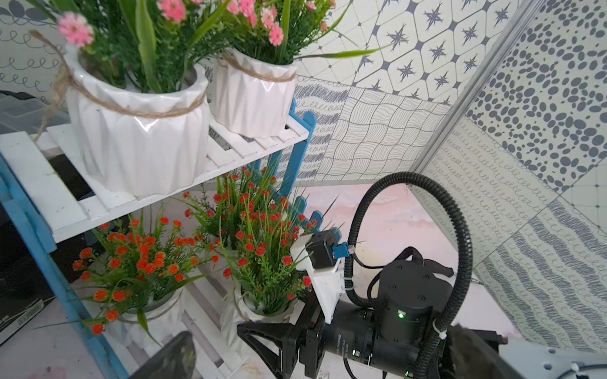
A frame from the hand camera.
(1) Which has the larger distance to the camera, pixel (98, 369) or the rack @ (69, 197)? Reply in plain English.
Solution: Given pixel (98, 369) and the rack @ (69, 197), the farther one from the lens is pixel (98, 369).
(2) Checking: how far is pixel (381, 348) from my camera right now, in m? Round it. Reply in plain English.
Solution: In this image, the depth of pixel (381, 348) is roughly 0.27 m.
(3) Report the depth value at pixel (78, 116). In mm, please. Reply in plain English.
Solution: Pixel (78, 116) has a depth from the camera of 183 mm.
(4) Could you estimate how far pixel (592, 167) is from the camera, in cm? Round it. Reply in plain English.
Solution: Seen from the camera, pixel (592, 167) lies at a depth of 50 cm.
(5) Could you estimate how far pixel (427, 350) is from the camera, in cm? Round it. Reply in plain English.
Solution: In camera coordinates, pixel (427, 350) has a depth of 23 cm.
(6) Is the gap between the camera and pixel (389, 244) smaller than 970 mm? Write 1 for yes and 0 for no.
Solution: 1
